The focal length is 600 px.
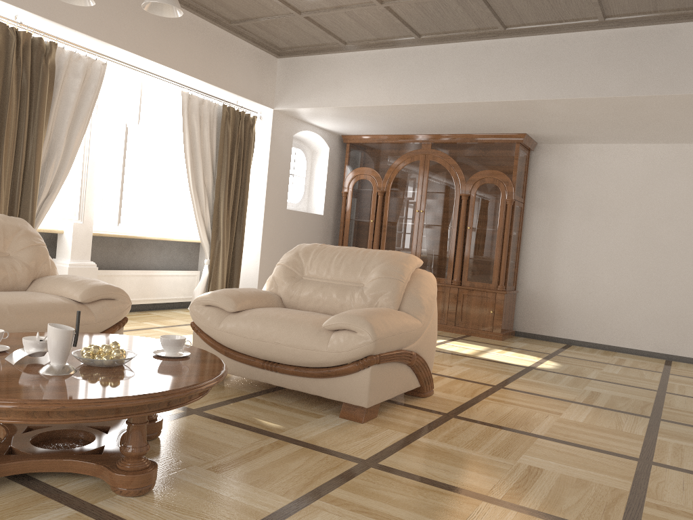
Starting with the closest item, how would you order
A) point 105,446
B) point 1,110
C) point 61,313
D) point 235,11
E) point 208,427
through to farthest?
point 105,446
point 208,427
point 61,313
point 1,110
point 235,11

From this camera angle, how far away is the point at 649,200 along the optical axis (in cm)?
651

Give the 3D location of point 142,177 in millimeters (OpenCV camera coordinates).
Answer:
(-2166, -873, 6371)

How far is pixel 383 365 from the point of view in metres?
3.22

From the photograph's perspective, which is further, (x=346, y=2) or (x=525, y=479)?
(x=346, y=2)

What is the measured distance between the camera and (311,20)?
544cm

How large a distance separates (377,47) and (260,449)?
4441mm

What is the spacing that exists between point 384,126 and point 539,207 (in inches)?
81.6

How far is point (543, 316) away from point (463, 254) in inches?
46.5

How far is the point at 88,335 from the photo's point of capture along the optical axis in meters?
2.73

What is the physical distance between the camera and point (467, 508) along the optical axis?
7.16 feet

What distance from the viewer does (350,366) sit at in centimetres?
313

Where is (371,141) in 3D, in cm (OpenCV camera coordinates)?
(32, -148, 754)

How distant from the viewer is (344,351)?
3116 mm

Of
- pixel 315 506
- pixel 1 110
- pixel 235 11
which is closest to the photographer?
pixel 315 506

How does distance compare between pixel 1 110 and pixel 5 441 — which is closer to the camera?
pixel 5 441

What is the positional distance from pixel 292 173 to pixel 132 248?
2175mm

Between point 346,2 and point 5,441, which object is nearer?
point 5,441

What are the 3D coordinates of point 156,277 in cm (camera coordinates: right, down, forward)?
(-202, 18, 638)

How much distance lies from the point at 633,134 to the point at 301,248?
13.1ft

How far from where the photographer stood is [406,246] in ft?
24.0

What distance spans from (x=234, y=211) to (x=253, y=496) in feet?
14.9

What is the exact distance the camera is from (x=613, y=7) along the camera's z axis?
4.58m
